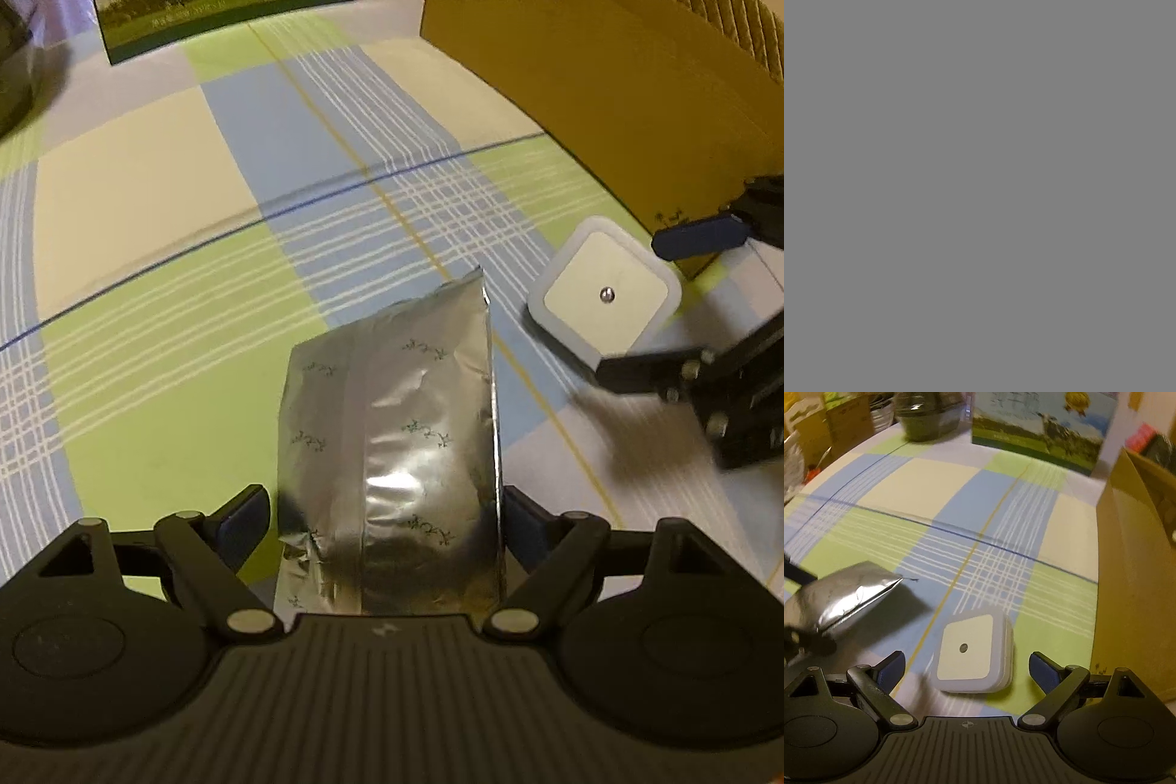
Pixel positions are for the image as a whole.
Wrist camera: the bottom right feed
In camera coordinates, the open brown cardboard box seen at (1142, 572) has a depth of 15 cm.
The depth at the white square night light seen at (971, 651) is 16 cm.
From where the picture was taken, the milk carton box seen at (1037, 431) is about 36 cm away.
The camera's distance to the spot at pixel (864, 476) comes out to 35 cm.
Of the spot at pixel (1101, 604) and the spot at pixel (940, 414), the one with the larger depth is the spot at pixel (940, 414).
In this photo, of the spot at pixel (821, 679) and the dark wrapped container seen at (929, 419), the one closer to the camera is the spot at pixel (821, 679).
